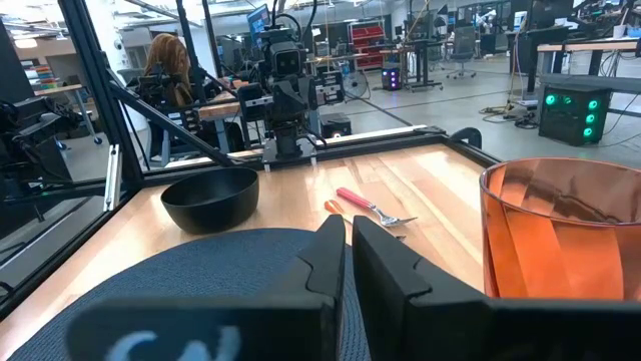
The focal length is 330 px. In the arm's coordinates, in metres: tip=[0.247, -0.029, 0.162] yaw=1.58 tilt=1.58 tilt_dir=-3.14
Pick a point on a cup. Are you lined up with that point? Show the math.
Cup: pixel (562, 202)
Going straight down, the gripper lands: below the picture
Offset right in the picture ≈ 0.148 m
Offset up in the picture ≈ 0.101 m
Picture right, in the arm's axes = (cos(yaw), sin(yaw)) = (cos(1.58), sin(1.58)) = (-0.009, 1.000)
Picture up, in the arm's axes = (-sin(yaw), cos(yaw)) = (-1.000, -0.009)
Move = offset right · picture right + offset up · picture up = 0.148 · (-0.009, 1.000) + 0.101 · (-1.000, -0.009) = (-0.102, 0.147) m
Target = tip + move = (0.247, -0.029) + (-0.102, 0.147) = (0.145, 0.118) m
Distance to move = √((-0.102)² + 0.147²) = 0.179 m
Lined up (within 0.02 m)? 0.179 ≥ 0.02, so no
